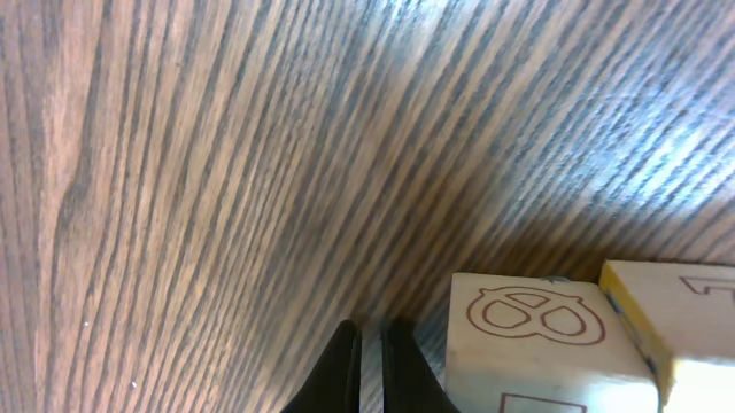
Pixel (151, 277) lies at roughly 4.4 in from the camera.
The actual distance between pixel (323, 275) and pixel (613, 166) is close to 2.7 in.
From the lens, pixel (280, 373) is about 4.4 in away.
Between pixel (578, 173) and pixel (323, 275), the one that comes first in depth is pixel (578, 173).
